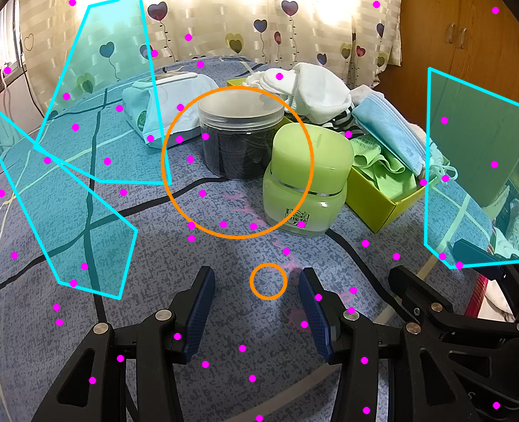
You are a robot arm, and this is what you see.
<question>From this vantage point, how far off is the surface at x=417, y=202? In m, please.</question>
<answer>0.177</answer>
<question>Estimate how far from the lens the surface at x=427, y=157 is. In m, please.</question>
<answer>0.158</answer>
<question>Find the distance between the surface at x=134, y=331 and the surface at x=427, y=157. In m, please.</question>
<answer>0.247</answer>
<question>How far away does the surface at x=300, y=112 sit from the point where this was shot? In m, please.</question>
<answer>0.175</answer>
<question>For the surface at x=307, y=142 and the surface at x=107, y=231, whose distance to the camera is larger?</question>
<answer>surface at x=107, y=231</answer>
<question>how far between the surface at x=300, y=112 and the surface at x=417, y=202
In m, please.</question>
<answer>0.143</answer>
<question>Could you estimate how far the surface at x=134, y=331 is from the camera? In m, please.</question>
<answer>0.065</answer>
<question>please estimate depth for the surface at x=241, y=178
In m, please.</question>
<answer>0.182</answer>
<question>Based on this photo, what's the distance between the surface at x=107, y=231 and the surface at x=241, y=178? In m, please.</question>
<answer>0.118</answer>
